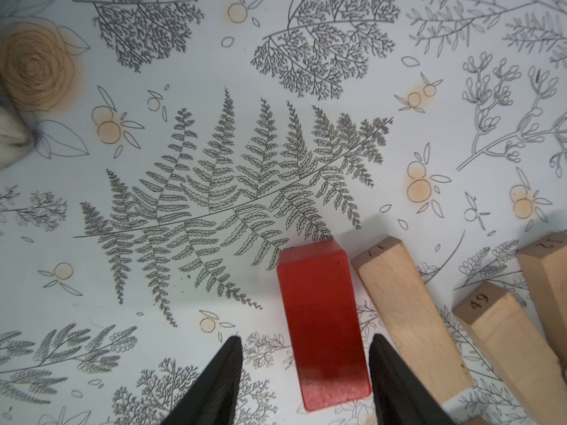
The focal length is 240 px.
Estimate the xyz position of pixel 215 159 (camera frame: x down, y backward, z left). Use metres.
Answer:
(-0.025, -0.121, 0.033)

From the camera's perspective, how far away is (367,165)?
0.119m

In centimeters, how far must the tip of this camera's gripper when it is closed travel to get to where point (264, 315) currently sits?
3.3

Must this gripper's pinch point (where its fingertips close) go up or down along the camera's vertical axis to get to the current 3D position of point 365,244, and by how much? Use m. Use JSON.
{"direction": "up", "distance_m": 0.034}

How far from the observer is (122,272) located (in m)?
0.125

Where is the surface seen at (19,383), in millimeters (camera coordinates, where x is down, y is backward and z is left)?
(79, -129, 129)

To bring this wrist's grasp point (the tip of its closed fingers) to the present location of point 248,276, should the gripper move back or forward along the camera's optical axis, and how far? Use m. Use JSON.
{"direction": "forward", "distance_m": 0.028}

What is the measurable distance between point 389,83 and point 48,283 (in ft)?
0.632

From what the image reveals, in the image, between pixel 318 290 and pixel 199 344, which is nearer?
pixel 318 290

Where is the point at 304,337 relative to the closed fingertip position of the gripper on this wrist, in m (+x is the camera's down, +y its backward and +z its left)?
(-0.003, 0.000, -0.001)

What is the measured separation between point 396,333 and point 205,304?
0.308ft

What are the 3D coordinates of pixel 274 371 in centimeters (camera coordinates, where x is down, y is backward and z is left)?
(7.7, -12.5, 0.4)

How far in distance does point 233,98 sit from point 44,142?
0.300 feet

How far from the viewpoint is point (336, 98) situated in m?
0.118

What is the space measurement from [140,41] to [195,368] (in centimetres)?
15.3

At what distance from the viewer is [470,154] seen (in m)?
0.117

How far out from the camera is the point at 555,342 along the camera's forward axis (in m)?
0.112

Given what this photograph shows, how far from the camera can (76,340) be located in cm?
12.7

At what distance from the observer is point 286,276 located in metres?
0.095

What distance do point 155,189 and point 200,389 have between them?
0.087 m

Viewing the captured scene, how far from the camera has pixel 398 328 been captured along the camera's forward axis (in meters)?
0.108

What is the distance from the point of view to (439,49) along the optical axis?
115 mm

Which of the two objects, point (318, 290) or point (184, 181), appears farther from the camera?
point (184, 181)
